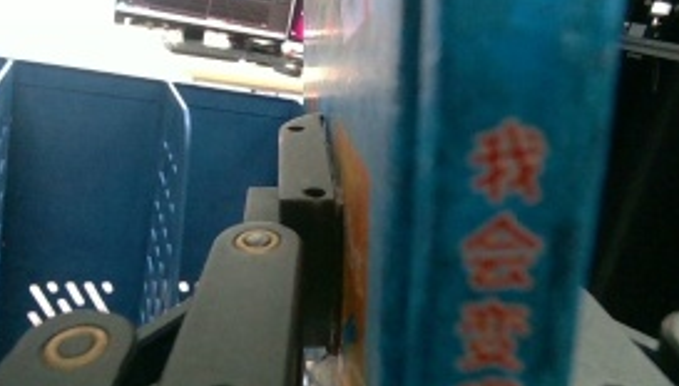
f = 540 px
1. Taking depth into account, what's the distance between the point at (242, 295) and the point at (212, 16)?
1.83m.
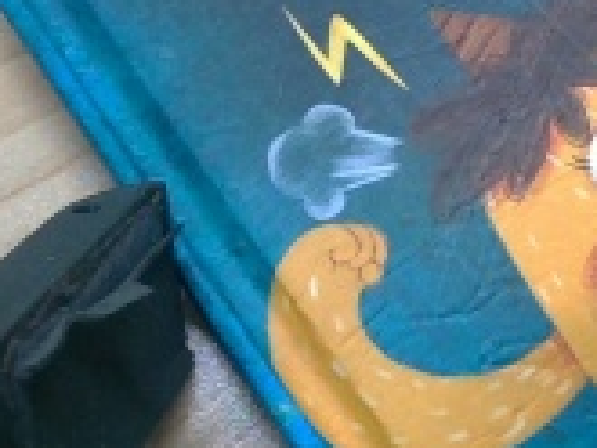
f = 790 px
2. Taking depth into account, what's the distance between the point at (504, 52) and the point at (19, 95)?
0.07m.
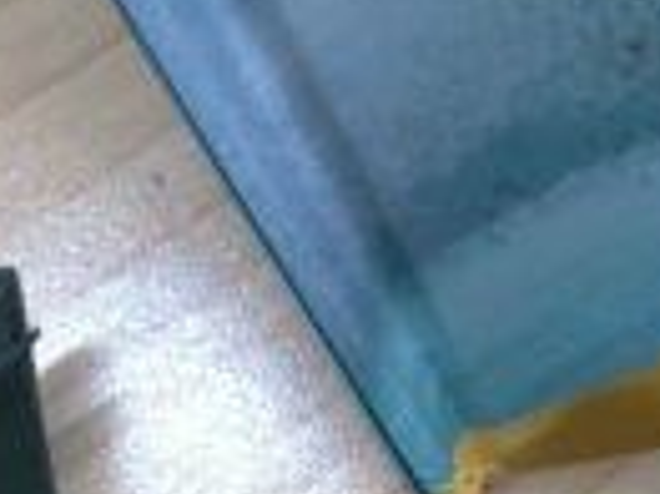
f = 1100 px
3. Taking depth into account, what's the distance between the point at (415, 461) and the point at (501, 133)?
0.03m.
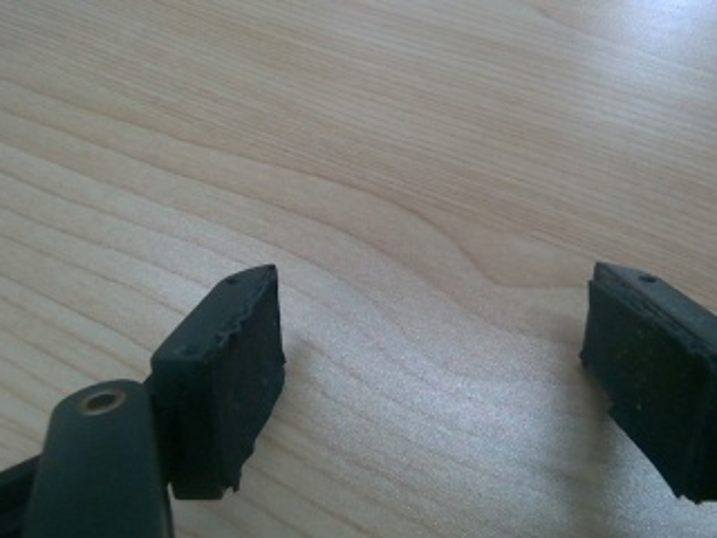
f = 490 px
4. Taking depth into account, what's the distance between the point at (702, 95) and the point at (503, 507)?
0.13m.
